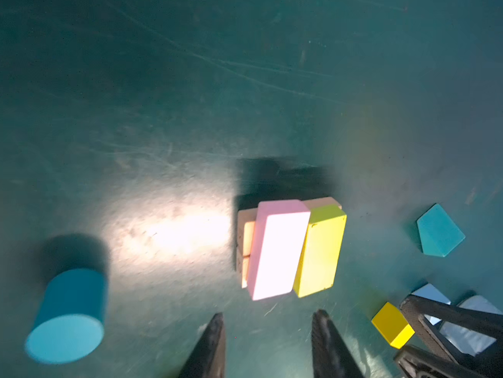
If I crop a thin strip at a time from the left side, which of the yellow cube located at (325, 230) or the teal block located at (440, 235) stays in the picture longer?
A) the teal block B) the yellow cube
A)
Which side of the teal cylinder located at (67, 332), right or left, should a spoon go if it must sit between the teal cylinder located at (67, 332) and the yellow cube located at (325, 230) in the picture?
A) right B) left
A)
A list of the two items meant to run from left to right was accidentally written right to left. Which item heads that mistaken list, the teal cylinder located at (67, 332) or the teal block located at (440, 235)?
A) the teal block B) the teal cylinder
A)
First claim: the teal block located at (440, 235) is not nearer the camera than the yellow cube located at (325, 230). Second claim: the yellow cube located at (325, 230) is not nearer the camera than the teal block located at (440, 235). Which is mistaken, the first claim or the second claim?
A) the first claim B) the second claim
B)
